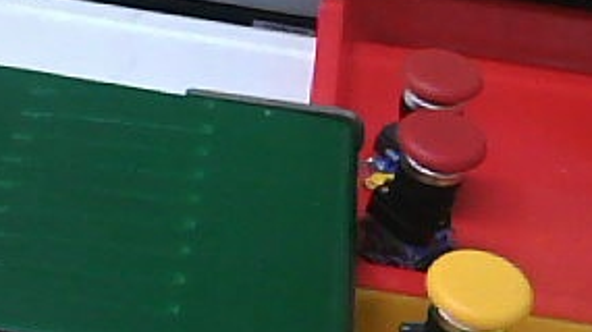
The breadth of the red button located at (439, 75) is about 3.4 centimeters.
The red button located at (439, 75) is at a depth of 46.1 centimeters.
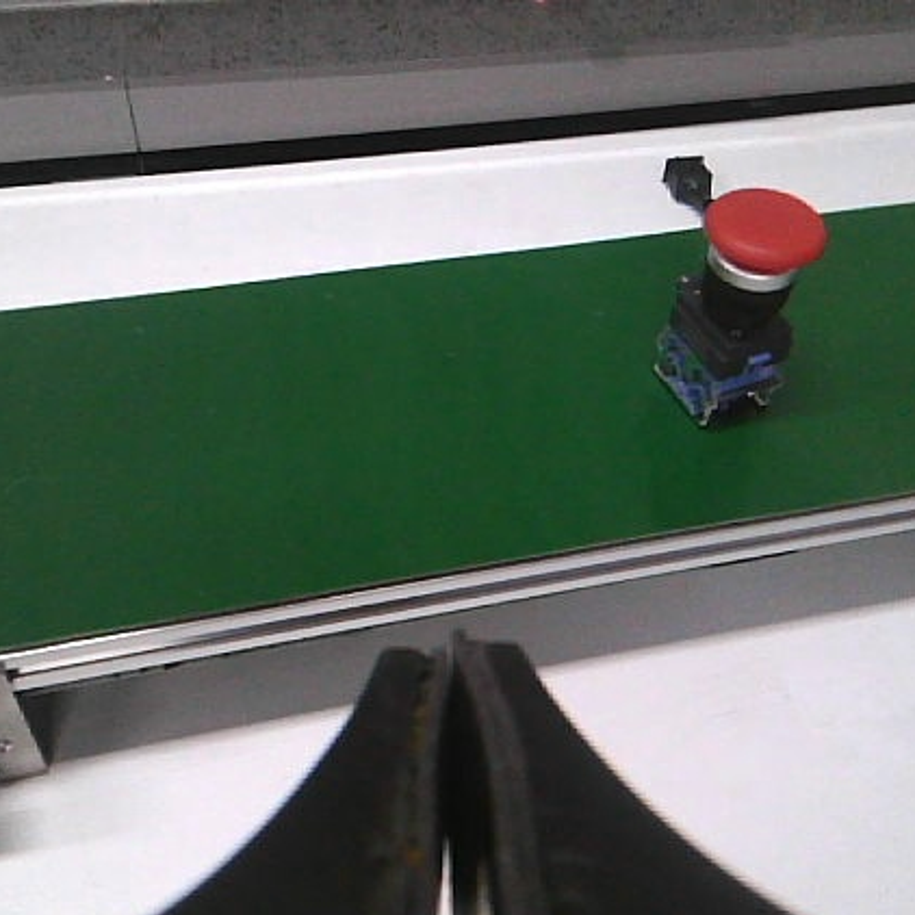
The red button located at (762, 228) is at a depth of 31.7 centimeters.
